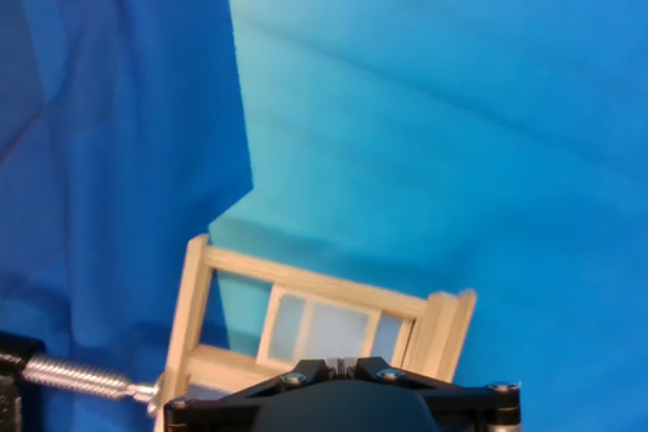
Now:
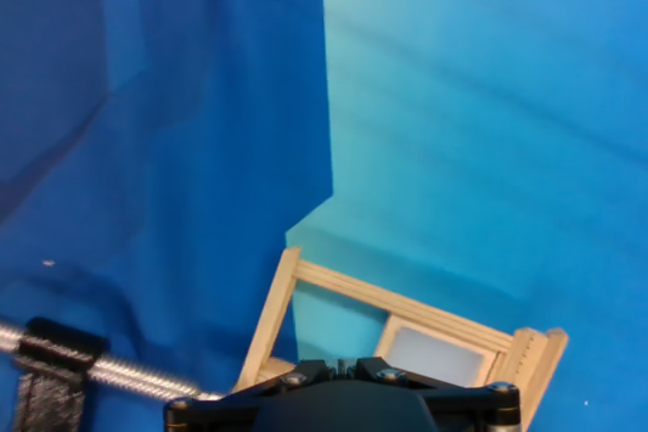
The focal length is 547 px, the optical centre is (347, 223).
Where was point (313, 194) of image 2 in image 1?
[231, 188]
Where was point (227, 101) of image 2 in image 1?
[139, 102]
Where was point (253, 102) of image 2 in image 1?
[164, 101]
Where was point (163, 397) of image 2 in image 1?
[93, 391]
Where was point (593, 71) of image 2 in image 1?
[502, 46]
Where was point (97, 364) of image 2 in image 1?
[29, 365]
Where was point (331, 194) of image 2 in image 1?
[251, 187]
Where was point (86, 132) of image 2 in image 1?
[10, 141]
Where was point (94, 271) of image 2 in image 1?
[30, 275]
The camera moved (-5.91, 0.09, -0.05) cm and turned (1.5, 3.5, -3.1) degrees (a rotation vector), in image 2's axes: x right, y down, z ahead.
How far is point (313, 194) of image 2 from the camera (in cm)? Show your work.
Match in image 1: (231, 188)
Lens distortion: small
With the camera's turn undone = (231, 188) rotated by (-1.5, -3.5, 3.1) degrees = (198, 195)
Shift in x = 198 - 313 = -115 px
Pixels from centre = 198 - 347 = -149 px
Depth = (focal length * move right - pixels from centre * move ahead) / shift = (547 * (-5.91) - (-149) * (-0.05)) / (-115) = (-3232.77 - 7.45) / (-115) = -3240.22 / (-115) = 28.2 cm
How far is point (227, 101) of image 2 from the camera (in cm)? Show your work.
Match in image 1: (139, 102)
Lens distortion: small
With the camera's turn undone = (139, 102) rotated by (-1.5, -3.5, 3.1) degrees = (108, 102)
Shift in x = 108 - 227 = -119 px
Pixels from centre = 108 - 347 = -239 px
Depth = (focal length * move right - pixels from centre * move ahead) / shift = (547 * (-5.91) - (-239) * (-0.05)) / (-119) = (-3232.77 - 11.95) / (-119) = -3244.72 / (-119) = 27.3 cm
